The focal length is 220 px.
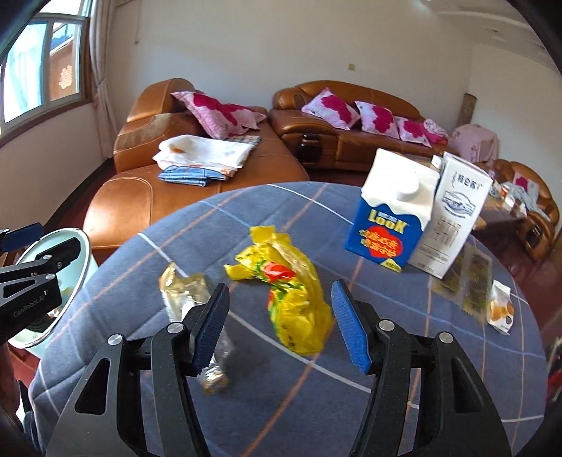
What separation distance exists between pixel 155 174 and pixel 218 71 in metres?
1.820

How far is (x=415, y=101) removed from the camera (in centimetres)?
230.8

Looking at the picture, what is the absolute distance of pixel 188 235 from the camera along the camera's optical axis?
22.2 centimetres

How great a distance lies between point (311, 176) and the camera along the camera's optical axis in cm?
172.2

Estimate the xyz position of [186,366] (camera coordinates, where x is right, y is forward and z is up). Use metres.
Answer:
(-0.031, 0.059, -0.047)

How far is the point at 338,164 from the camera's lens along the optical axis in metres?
1.772

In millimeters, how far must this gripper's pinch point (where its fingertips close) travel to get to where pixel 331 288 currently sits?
80

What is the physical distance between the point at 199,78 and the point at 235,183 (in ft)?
6.435

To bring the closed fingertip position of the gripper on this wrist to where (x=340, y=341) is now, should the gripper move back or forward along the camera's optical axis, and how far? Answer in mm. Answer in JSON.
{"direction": "forward", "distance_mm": 22}

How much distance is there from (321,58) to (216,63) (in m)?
1.208

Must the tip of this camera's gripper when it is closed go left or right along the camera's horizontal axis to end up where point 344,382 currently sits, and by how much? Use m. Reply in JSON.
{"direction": "right", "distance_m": 0.047}

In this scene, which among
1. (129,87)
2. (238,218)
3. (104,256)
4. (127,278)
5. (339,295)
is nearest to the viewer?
(339,295)

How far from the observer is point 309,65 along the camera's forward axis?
195.6 cm

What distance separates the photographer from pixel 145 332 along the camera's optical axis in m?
0.136

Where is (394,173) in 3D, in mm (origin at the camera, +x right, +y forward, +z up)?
(109, 178, 54)

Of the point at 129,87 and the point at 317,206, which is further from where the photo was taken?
the point at 129,87

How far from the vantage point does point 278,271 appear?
15.5 centimetres

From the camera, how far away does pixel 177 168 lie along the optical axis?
76.7cm

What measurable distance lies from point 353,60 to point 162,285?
2.958 metres

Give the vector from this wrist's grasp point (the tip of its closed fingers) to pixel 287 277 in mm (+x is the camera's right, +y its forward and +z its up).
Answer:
(6, 21, 3)

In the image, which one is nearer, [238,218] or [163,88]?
[238,218]

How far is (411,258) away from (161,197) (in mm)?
794

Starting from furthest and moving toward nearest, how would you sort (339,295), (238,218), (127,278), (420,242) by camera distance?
(238,218) → (420,242) → (127,278) → (339,295)

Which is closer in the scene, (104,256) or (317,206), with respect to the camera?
(317,206)

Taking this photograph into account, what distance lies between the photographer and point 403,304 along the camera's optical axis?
177 millimetres

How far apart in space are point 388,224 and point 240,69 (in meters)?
2.496

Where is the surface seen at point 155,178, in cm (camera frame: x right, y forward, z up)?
(-51.2, 78.9, 21.8)
